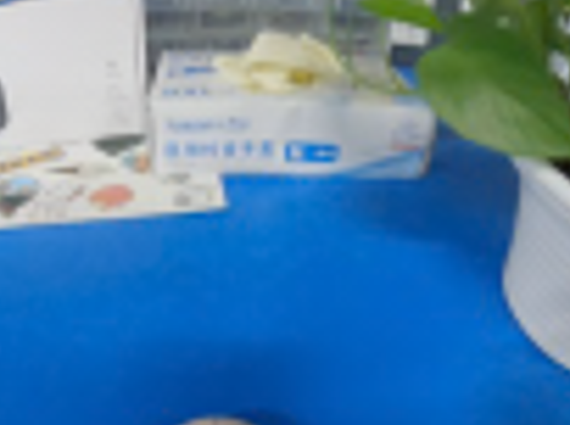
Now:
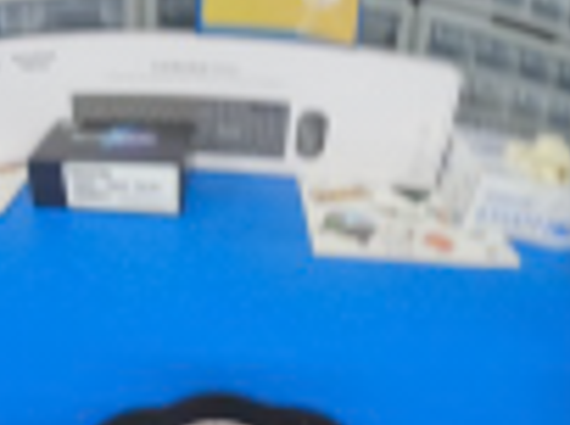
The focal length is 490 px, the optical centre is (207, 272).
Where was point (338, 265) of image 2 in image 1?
out of view
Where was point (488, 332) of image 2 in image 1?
[113, 306]
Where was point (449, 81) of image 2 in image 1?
[127, 3]
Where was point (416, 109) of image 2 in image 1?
[93, 45]
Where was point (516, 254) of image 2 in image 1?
[225, 193]
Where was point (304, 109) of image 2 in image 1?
out of view
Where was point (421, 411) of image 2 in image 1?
out of view
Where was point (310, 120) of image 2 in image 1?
out of view
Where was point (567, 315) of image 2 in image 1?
[276, 269]
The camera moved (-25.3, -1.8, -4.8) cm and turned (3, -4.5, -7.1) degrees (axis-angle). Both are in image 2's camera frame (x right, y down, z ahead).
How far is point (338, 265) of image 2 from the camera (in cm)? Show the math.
Match in image 1: out of view, so can't triangulate
Depth by eye ≈ 39.1 cm
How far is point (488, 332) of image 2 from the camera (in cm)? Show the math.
Match in image 1: (113, 306)
Lens distortion: too large to triangulate
Depth by eye ≈ 33.2 cm
